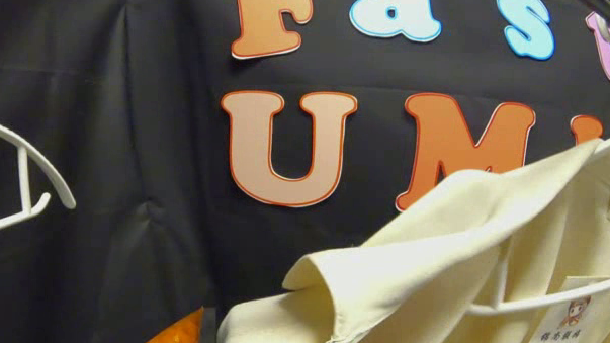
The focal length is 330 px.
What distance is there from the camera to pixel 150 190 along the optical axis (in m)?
0.868

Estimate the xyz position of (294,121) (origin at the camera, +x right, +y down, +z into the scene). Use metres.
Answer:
(-0.023, -0.143, 0.821)

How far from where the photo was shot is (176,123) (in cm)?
88.2

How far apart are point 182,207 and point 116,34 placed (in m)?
0.657

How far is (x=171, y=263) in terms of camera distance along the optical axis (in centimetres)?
90.6

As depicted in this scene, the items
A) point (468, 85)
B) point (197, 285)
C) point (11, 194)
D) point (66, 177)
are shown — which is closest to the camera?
point (11, 194)

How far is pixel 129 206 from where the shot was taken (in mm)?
807

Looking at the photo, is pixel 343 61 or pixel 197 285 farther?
pixel 197 285

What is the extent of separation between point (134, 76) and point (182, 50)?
0.578 feet

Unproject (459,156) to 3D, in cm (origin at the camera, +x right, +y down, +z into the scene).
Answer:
(40.3, -4.0, 76.7)

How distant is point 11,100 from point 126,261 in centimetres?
58.6

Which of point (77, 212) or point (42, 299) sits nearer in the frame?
point (42, 299)

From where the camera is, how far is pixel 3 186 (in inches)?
15.78

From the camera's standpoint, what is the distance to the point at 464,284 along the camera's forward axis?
0.141 metres

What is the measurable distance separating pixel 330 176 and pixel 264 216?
0.222 metres

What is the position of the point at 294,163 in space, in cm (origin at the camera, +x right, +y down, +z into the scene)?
(-2.5, -2.4, 83.7)

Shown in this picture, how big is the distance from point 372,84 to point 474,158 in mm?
341

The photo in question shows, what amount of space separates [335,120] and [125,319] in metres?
0.864

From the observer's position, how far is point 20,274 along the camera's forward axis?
428mm

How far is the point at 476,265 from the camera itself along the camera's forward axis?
5.45 inches

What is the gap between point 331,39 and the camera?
79.3cm

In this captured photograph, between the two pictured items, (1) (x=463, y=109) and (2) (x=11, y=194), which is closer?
(2) (x=11, y=194)

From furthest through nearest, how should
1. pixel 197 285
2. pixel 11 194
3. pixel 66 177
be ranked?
pixel 197 285
pixel 66 177
pixel 11 194
